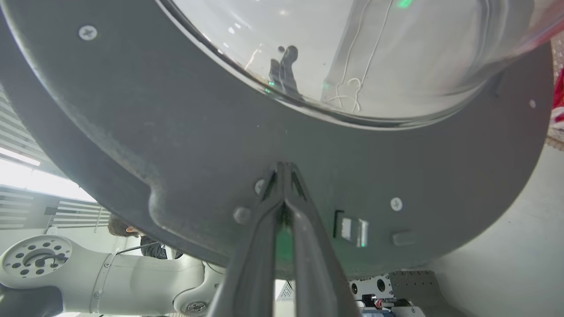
point x=469, y=258 vs point x=513, y=270 closest:
point x=513, y=270
point x=477, y=283 depth:
16.5 in
